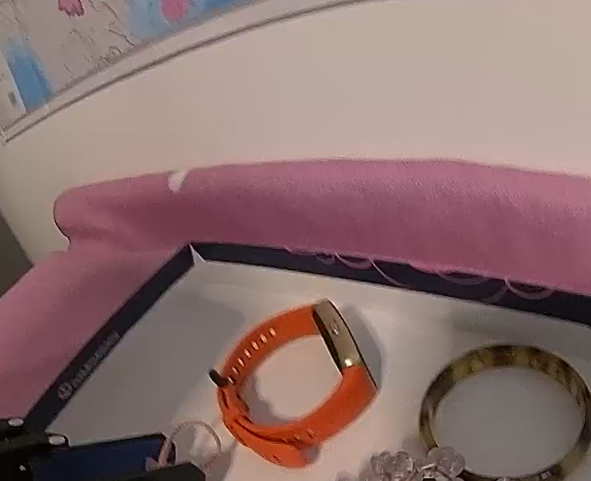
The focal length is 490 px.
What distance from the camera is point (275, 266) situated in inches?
9.78

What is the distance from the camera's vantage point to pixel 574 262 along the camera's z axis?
20.0cm

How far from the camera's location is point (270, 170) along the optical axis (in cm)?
32.6

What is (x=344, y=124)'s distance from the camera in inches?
11.13

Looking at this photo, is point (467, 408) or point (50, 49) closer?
point (467, 408)

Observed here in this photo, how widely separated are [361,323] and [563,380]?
91mm

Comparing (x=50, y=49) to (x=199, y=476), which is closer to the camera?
(x=199, y=476)

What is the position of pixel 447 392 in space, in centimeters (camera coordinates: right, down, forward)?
(5.5, 5.5, 16.6)

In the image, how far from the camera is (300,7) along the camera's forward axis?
0.256 m

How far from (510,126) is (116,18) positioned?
0.308 meters

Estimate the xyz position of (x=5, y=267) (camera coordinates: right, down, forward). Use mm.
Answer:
(-745, 14, 1099)

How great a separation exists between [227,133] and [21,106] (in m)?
0.379

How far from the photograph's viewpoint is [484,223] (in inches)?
8.95

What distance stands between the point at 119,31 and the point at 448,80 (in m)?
0.269

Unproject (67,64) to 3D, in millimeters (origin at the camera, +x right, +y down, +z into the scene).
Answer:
(-228, -186, 429)

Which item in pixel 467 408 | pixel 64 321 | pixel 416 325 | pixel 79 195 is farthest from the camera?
pixel 79 195

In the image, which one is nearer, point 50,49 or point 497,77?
point 497,77

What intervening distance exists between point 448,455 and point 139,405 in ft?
0.515

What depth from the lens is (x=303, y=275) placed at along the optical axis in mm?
238

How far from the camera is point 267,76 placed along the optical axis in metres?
0.299

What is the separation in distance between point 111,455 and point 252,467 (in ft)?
0.187

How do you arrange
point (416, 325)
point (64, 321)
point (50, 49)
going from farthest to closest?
point (50, 49) > point (64, 321) > point (416, 325)

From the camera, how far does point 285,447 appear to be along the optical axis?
15.9 centimetres
